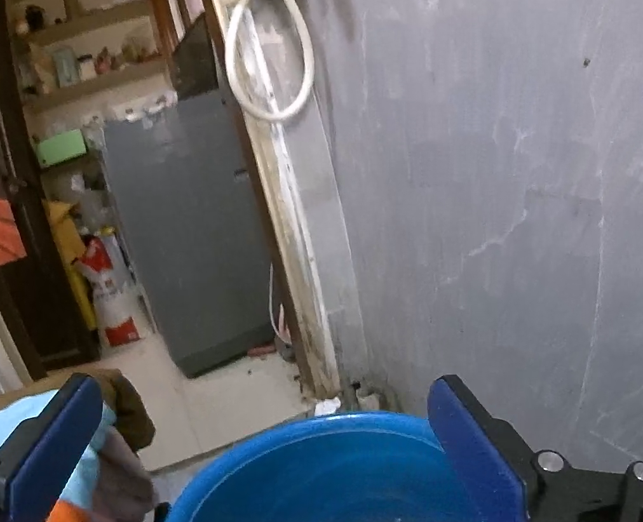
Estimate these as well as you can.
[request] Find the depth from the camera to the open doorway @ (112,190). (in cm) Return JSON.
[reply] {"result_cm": 97.4}
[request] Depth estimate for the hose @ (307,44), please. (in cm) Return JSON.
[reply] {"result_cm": 65.7}
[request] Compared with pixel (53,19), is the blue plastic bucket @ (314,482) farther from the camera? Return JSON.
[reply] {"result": false}
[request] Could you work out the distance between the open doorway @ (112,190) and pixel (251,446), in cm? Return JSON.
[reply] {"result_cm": 89.8}
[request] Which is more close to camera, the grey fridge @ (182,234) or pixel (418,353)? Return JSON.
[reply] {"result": "pixel (418,353)"}
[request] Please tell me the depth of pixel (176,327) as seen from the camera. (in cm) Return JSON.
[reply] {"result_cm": 117.0}
